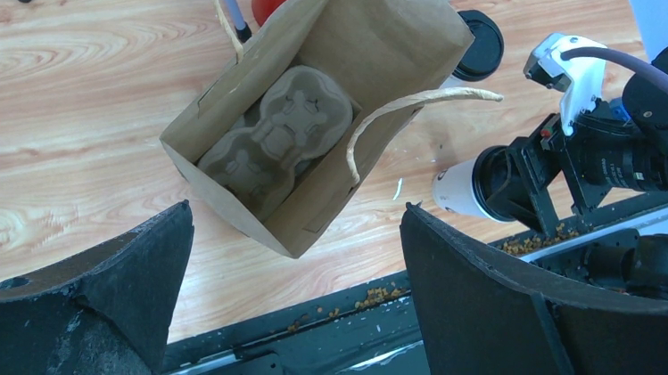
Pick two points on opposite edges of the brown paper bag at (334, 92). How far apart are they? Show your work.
True span ≈ 22.5 cm
Endpoints: (205, 201), (445, 1)
Span in the image = √((445 − 205)² + (201 − 1)²) = 312 px
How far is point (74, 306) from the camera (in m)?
0.069
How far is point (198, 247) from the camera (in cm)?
47.7
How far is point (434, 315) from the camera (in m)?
0.112
